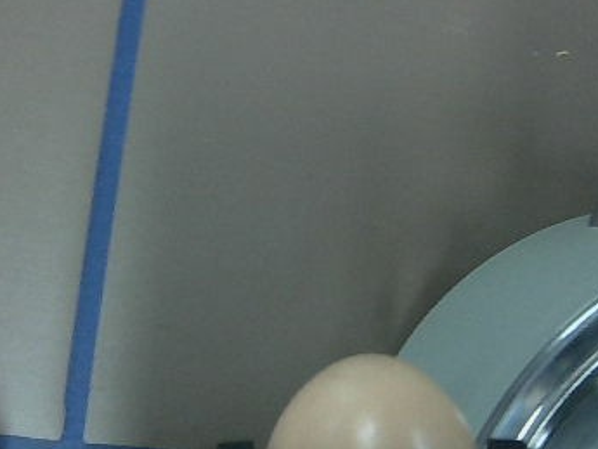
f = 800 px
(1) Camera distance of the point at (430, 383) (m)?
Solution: 0.16 m
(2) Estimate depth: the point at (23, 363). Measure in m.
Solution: 0.33 m
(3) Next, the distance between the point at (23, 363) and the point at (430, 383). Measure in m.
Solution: 0.22 m
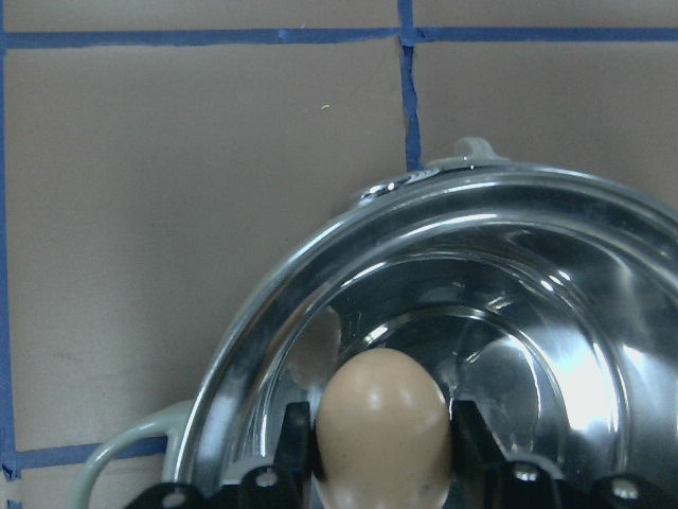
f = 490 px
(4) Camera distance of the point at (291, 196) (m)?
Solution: 0.28 m
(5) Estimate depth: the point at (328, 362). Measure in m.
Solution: 0.22 m
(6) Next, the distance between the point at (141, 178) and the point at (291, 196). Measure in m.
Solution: 0.08 m
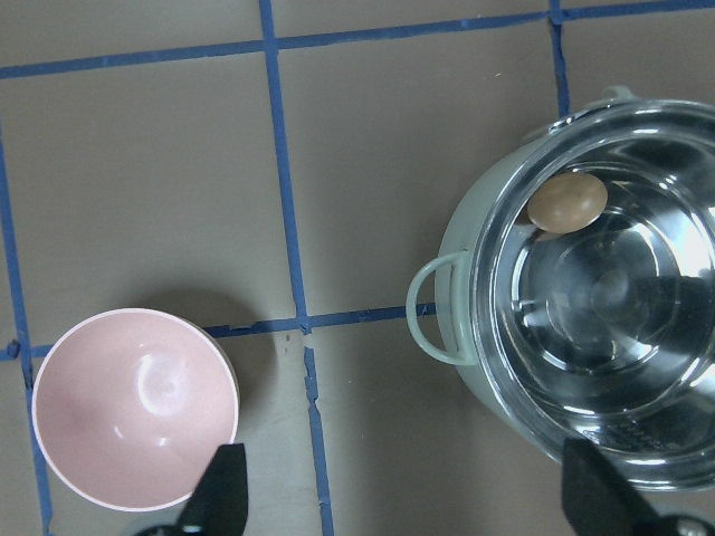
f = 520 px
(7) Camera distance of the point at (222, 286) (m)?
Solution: 0.47 m
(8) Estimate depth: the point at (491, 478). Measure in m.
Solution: 0.48 m
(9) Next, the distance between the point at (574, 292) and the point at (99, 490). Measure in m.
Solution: 0.41 m
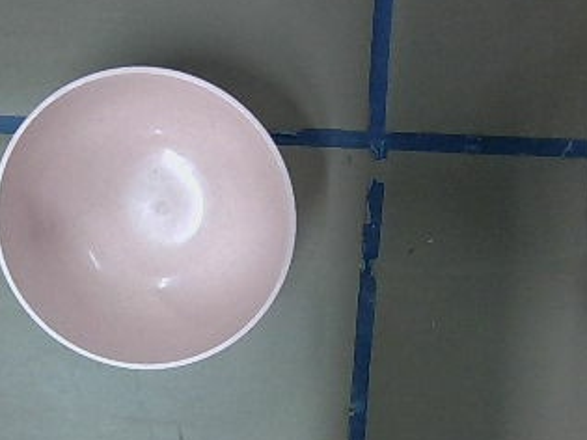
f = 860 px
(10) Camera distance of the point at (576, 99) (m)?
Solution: 0.48 m
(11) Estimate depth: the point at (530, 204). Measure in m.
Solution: 0.49 m
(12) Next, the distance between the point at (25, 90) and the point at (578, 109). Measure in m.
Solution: 0.30 m
